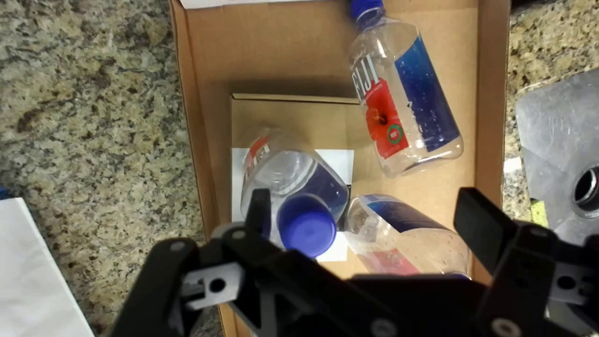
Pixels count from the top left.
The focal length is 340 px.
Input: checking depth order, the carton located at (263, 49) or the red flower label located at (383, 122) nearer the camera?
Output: the red flower label
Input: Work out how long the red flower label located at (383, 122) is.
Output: 6.2 centimeters
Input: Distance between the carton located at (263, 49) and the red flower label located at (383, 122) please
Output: 14.8 centimeters
